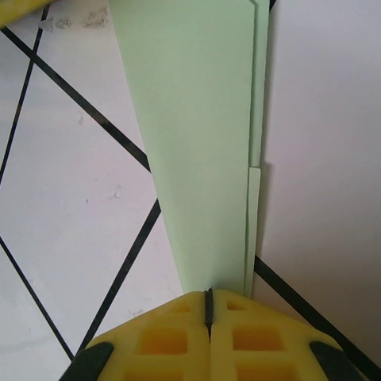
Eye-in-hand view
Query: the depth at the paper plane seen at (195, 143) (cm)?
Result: Approximately 9 cm
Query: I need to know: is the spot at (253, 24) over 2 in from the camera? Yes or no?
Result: Yes
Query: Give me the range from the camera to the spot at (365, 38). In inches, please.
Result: Approximately 3 in
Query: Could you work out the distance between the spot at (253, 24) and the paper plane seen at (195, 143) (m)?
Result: Approximately 0.04 m
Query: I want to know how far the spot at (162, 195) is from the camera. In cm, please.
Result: Approximately 10 cm
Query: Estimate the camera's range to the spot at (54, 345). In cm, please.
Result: Approximately 15 cm
